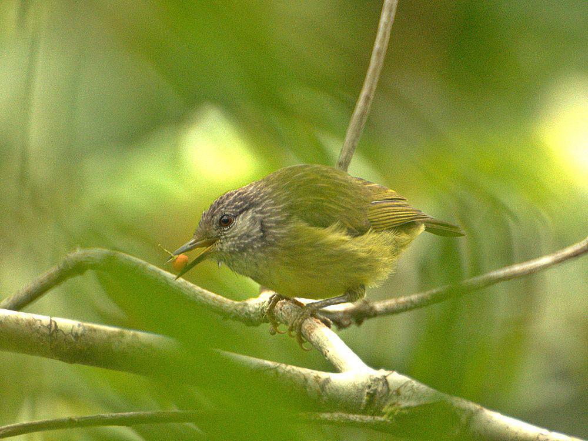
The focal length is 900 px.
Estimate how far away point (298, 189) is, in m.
0.36
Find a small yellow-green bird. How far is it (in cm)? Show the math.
Location: (311, 235)
Edge pixels: (175, 251), (462, 233)
Size in pixels = √((462 - 175)² + (251 - 233)²) = 288 px
Physical size ≈ 11.2 cm
Distance from the camera = focal length · physical size / size in pixels = 900 · 11.2 / 288 = 35.0 cm
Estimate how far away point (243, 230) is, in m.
0.35
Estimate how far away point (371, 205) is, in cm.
37.5
